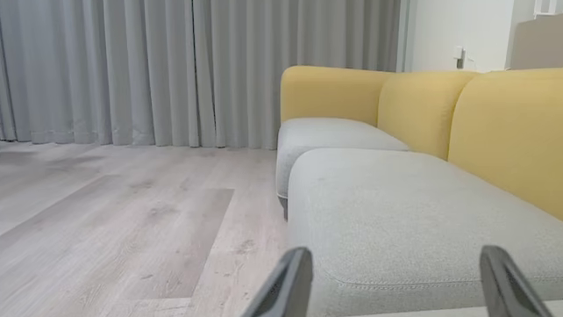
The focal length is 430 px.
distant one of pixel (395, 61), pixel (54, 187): pixel (395, 61)
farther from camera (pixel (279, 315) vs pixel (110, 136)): pixel (110, 136)
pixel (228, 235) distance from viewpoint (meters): 1.70
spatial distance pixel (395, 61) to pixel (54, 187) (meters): 2.56
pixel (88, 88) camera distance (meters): 3.67
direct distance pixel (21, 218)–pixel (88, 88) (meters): 1.95
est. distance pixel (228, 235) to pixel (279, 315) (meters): 1.65
